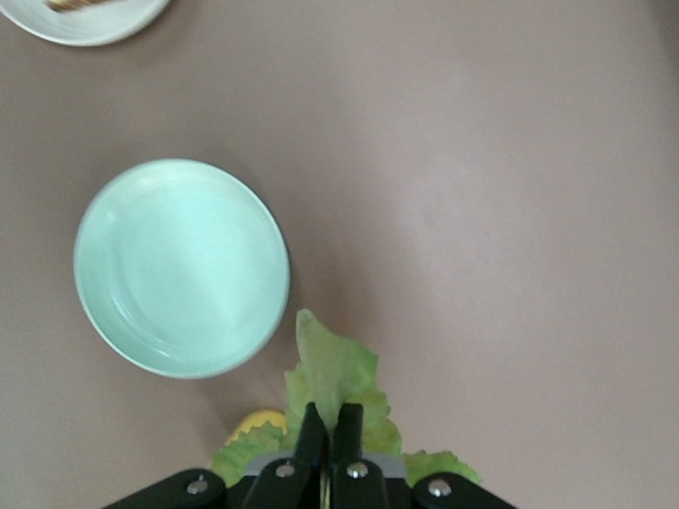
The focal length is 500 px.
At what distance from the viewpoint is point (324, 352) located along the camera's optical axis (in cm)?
15.6

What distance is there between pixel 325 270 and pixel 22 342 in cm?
31.4

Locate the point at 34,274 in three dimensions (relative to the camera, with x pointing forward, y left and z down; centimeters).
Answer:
(50.2, 29.8, 1.9)

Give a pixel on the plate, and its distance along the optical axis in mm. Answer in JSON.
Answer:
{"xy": [7, 0], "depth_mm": 460}

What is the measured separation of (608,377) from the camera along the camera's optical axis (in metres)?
0.448

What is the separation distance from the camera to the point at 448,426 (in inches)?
18.50

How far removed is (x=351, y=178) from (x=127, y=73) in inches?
9.04

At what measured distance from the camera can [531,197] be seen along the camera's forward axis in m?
0.441

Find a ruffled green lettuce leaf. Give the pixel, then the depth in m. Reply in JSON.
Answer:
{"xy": [329, 356], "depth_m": 0.155}

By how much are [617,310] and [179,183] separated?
1.369 ft

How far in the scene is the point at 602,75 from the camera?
42.3cm

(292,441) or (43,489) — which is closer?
(292,441)

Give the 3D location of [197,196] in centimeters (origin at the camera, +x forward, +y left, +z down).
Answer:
(46.1, 12.9, -5.3)

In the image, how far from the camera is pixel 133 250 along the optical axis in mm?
477

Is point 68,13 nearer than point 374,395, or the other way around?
point 374,395

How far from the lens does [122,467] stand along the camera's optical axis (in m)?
0.512

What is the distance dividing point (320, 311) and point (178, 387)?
6.37 inches

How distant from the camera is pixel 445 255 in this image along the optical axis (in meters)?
0.455
